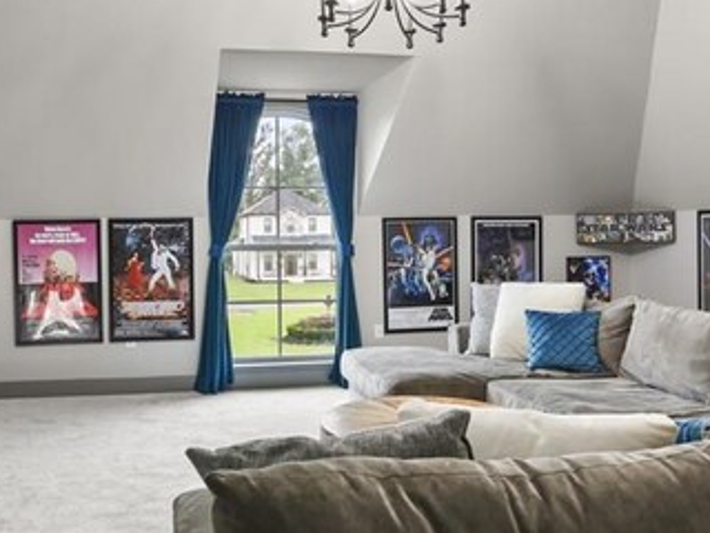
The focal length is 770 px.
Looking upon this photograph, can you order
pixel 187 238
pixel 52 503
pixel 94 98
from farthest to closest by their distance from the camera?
pixel 187 238, pixel 94 98, pixel 52 503

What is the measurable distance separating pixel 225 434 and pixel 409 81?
2.74 meters

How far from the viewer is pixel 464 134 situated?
5.96 m

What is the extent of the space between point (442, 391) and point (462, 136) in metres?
2.29

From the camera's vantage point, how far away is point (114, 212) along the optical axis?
5761mm

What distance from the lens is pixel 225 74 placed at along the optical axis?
561 cm

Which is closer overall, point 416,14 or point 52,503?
point 52,503

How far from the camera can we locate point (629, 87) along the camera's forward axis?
5833 mm

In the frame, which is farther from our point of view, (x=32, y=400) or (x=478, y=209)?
(x=478, y=209)

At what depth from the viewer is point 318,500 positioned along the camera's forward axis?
1.13m

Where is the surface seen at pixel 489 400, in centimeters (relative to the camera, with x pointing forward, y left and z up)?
(442, -73, -74)

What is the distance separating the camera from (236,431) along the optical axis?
4.89 metres

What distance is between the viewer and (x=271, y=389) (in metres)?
6.16

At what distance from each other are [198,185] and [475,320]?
2282 mm

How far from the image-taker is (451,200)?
6490 mm

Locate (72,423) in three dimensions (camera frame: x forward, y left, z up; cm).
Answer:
(496, 188, -104)

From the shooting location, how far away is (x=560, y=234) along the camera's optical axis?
686 centimetres

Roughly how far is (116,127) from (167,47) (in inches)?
29.4

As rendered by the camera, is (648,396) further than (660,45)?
No

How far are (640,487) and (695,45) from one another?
4.62 metres

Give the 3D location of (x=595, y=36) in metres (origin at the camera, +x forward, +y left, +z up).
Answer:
(5.44, -1.63, 1.58)

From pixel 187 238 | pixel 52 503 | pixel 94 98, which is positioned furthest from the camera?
pixel 187 238

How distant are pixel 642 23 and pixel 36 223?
456cm
